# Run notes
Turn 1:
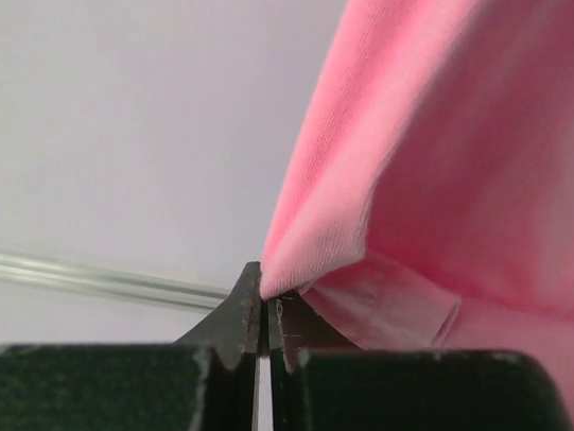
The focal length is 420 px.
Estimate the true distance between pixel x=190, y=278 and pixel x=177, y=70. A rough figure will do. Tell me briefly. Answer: Straight-line distance, pixel x=190, y=278 to pixel x=177, y=70: 299 millimeters.
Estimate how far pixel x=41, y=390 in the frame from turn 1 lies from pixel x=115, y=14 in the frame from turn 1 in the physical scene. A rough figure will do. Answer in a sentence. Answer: Pixel x=115, y=14 in the frame from turn 1 and pixel x=41, y=390 in the frame from turn 1 are 429 millimeters apart.
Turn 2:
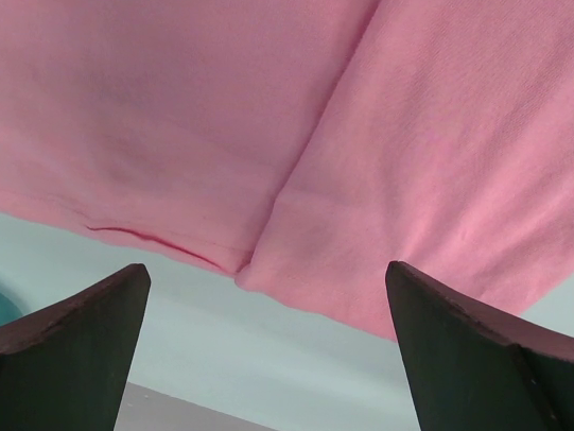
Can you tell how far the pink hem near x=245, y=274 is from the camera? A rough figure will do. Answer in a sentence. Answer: The z-distance from the camera to the pink hem near x=245, y=274 is 215 millimeters.
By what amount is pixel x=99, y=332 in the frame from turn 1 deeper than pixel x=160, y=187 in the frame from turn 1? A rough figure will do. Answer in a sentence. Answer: The depth offset of pixel x=99, y=332 in the frame from turn 1 relative to pixel x=160, y=187 in the frame from turn 1 is 126 millimeters.
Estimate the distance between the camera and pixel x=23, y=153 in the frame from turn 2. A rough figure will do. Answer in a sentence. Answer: Pixel x=23, y=153 in the frame from turn 2 appears at a camera distance of 182 millimeters.
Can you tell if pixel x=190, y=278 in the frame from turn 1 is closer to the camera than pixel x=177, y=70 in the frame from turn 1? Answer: No.
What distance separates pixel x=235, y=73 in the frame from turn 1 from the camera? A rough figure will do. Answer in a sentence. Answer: Pixel x=235, y=73 in the frame from turn 1 lies at roughly 419 millimeters from the camera.
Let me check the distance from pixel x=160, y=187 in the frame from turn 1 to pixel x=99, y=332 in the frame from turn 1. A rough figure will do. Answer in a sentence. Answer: As the crow flies, pixel x=160, y=187 in the frame from turn 1 to pixel x=99, y=332 in the frame from turn 1 is 286 millimeters.
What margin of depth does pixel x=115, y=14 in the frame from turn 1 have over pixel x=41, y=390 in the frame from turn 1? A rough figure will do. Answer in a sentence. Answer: The difference in camera distance, pixel x=115, y=14 in the frame from turn 1 minus pixel x=41, y=390 in the frame from turn 1, is 351 millimeters.
